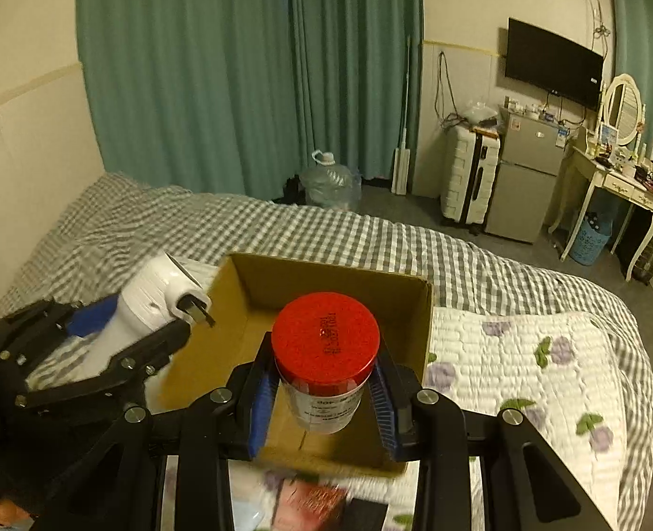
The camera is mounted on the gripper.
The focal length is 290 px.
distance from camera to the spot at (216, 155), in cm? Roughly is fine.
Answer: 118 cm.
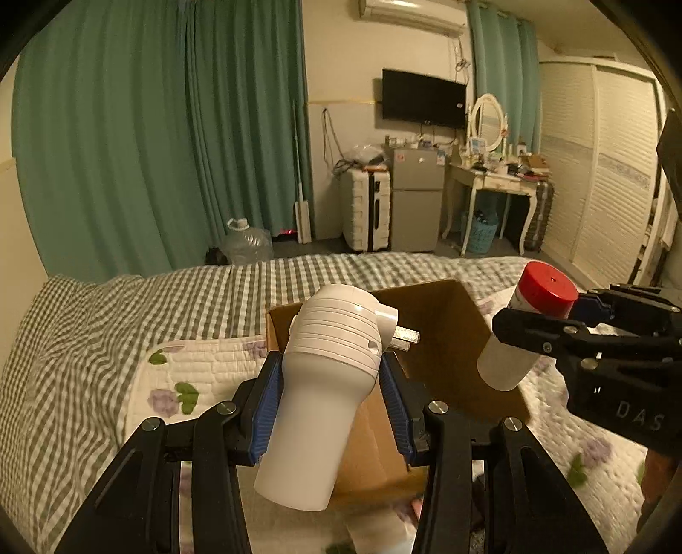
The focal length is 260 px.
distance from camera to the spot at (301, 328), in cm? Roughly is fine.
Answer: 10 cm.
